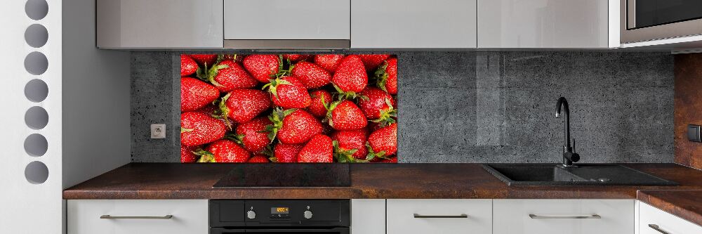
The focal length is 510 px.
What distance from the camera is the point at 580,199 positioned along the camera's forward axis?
1706 millimetres

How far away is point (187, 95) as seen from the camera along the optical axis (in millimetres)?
2301

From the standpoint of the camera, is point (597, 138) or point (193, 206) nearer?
point (193, 206)

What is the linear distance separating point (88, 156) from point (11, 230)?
34cm

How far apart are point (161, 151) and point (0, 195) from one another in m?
0.69

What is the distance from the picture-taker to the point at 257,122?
7.55ft

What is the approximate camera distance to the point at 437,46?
6.50 feet

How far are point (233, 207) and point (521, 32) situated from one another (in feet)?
4.10

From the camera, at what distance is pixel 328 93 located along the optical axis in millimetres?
2297

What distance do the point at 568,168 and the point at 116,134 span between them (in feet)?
6.29

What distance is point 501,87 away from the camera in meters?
2.31

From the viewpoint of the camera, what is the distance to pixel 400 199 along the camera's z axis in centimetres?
173

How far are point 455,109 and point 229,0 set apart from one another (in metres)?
1.08

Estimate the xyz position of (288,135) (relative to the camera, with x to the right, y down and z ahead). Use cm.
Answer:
(-28, 8, 229)

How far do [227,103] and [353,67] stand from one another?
1.91 ft

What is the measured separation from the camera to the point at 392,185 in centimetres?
177

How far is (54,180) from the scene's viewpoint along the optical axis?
1721 millimetres

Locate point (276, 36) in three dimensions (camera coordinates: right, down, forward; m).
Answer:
(-0.29, -0.31, 1.97)

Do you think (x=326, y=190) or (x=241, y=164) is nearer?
(x=326, y=190)

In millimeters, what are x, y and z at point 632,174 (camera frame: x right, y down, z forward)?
(1118, 228, 2041)

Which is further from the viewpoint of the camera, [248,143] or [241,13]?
[248,143]
